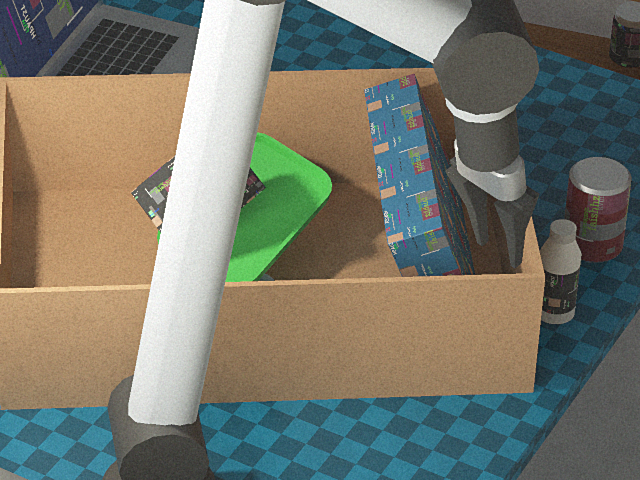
How much jaw opening does the can at (598,207) require? -> approx. 0.07 m
What's the overall length of the can at (598,207)? -> approx. 0.13 m
How far away does the can at (598,207) sit from the point where this was shot? -> approx. 3.04 m
